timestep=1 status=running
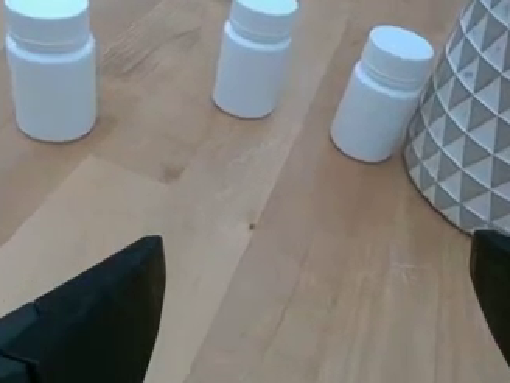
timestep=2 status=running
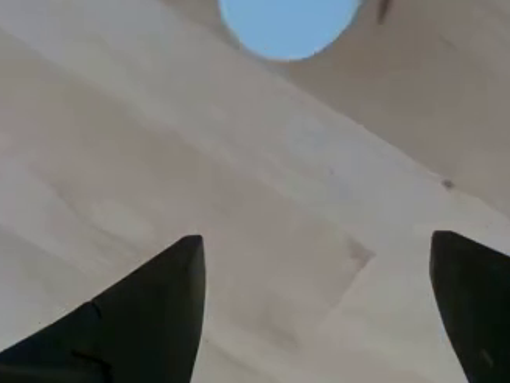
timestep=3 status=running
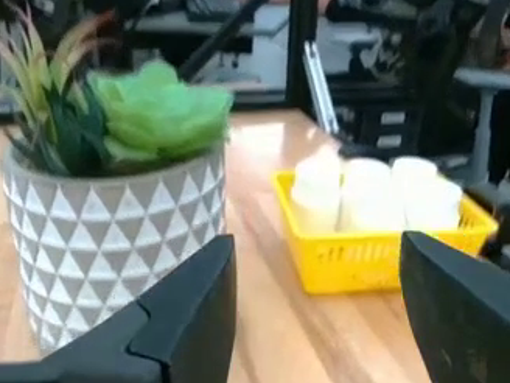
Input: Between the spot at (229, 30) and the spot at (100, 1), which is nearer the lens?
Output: Going with the spot at (229, 30).
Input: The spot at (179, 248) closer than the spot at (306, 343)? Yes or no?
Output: yes
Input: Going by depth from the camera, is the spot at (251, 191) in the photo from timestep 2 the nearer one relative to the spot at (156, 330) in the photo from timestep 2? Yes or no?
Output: no
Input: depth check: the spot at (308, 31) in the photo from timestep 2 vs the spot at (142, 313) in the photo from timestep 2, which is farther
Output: The spot at (308, 31) in the photo from timestep 2 is the farther one.
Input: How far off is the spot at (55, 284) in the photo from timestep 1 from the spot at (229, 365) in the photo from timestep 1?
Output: Just about 0.077 m.
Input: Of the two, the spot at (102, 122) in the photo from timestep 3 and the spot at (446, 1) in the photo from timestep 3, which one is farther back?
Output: The spot at (446, 1) in the photo from timestep 3 sits farther back.
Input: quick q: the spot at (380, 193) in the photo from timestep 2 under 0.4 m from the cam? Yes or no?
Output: yes
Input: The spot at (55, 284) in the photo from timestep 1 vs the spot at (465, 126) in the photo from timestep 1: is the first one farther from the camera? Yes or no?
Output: no
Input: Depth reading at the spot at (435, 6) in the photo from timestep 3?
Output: It's roughly 0.797 m from the lens.
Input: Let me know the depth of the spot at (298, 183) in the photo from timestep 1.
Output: 0.276 m, roughly.
